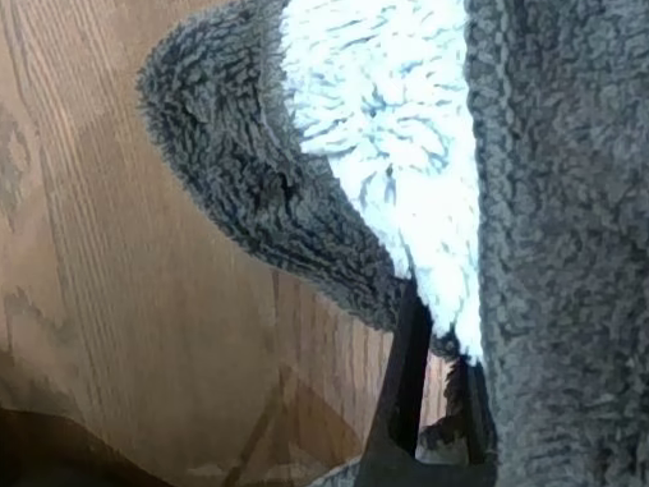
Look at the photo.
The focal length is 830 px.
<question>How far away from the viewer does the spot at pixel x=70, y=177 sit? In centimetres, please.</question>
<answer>49.6</answer>
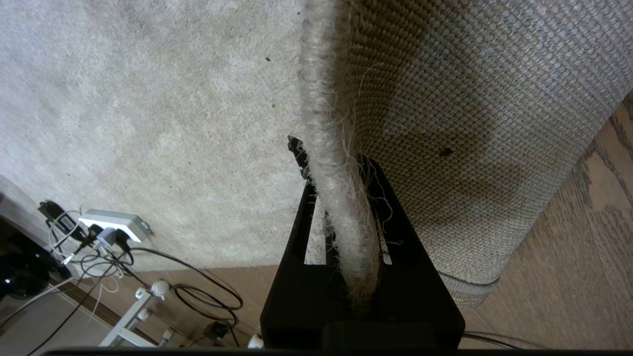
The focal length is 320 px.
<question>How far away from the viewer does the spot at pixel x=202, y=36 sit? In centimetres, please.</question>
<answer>29.9</answer>
